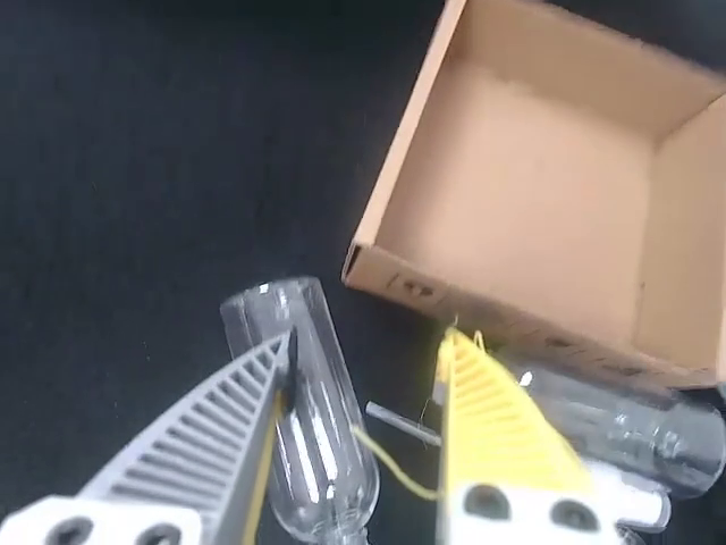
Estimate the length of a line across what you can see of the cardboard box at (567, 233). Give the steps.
Actual size ≈ 15.8 cm
Edge pixels: (524, 349), (640, 42)
Apparent size = √((640 − 524)² + (349 − 42)²) = 328 px
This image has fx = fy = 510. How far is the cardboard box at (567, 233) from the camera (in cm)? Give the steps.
Depth = focal length × actual size ÷ apparent size = 510 × 15.8 ÷ 328 = 24.6 cm
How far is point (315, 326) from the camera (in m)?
0.20
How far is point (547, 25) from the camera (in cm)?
25.0
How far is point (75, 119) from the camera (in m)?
0.24
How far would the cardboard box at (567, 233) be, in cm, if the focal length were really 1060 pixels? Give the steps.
Depth = focal length × actual size ÷ apparent size = 1060 × 15.8 ÷ 328 = 51.1 cm
